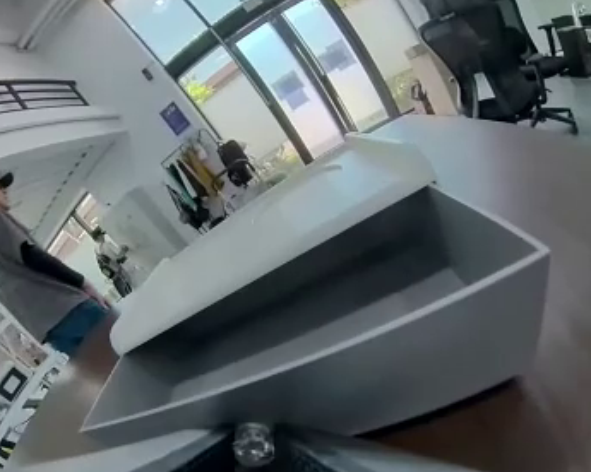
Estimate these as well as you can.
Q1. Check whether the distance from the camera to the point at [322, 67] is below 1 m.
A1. no

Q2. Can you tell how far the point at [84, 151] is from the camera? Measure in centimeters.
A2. The camera is 305.0 cm from the point at [84, 151].

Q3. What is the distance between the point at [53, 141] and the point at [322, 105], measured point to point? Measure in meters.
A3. It's about 3.368 m.

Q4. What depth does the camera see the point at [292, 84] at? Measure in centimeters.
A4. Looks like 356.9 cm.

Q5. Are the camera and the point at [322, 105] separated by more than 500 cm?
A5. no

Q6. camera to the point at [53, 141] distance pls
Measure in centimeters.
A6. It's 191.9 cm away.

